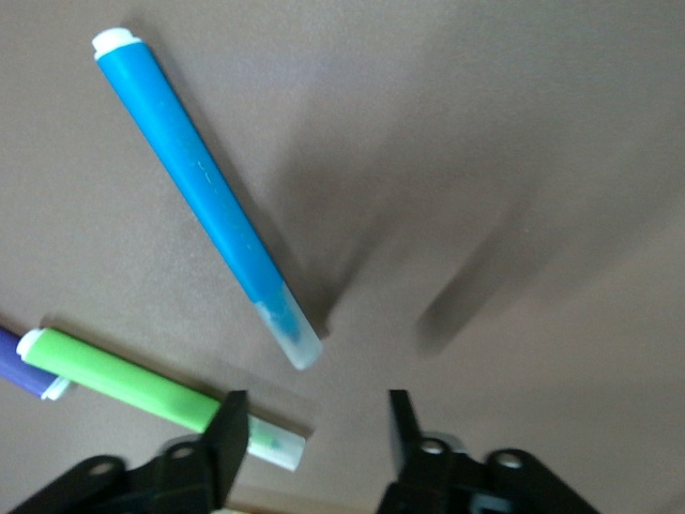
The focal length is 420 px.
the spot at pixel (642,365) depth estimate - 17.6 cm
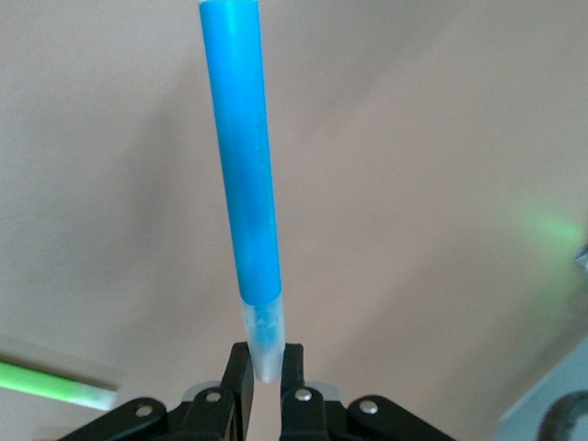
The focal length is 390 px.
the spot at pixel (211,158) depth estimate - 27.7 cm
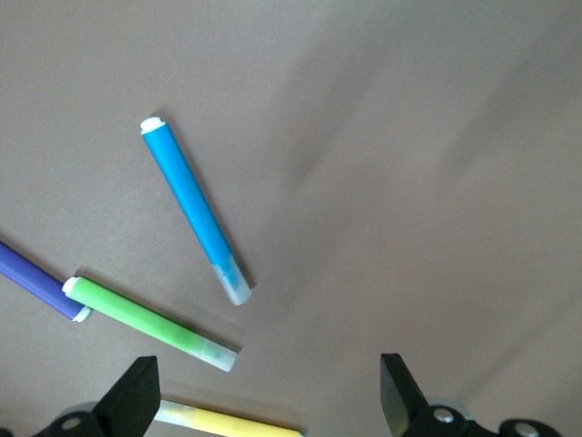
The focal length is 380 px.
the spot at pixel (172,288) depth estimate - 27.1 cm
